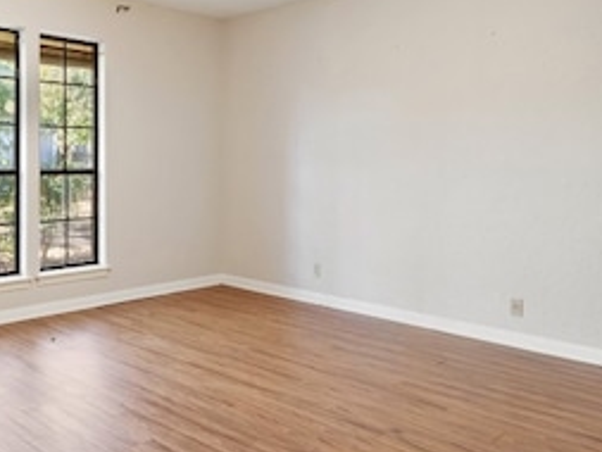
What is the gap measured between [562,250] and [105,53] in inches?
154

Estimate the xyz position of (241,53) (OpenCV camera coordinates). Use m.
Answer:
(-0.64, -1.77, 6.27)

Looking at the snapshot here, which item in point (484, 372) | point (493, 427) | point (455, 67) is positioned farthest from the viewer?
point (455, 67)

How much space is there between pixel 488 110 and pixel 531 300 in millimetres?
1368

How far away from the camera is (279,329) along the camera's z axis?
493cm

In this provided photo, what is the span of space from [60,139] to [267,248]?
7.40ft

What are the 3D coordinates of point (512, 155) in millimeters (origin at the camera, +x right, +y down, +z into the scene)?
(1442, -523, 4724)

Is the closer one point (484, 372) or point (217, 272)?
point (484, 372)

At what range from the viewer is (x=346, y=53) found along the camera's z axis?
5.50 m

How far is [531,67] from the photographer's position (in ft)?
15.1

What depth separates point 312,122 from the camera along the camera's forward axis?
5.78 meters

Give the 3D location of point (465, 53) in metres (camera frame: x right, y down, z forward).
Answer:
(1.18, -1.31, 4.86)

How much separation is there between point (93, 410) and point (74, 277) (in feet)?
7.52

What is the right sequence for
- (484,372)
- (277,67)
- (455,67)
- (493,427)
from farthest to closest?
(277,67) → (455,67) → (484,372) → (493,427)

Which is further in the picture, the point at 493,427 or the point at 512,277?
the point at 512,277

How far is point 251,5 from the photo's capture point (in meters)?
5.81

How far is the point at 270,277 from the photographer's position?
6247mm

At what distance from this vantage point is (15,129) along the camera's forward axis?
15.8 feet

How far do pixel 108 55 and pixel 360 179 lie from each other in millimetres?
2473

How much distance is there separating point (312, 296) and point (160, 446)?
316 centimetres

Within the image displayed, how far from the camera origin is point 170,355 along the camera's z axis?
164 inches

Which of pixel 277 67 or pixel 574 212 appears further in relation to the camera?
pixel 277 67

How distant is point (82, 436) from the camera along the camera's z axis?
2.89m
